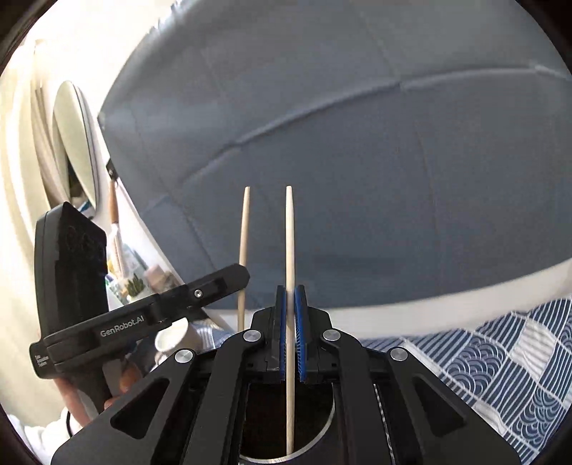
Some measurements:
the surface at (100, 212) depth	0.569 metres
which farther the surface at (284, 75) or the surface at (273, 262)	The surface at (273, 262)
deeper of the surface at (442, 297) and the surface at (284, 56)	The surface at (442, 297)
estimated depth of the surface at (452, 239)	0.224 metres
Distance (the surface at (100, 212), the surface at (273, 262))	0.673 metres
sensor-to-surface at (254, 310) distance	0.471 metres
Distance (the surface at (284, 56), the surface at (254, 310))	0.468 metres
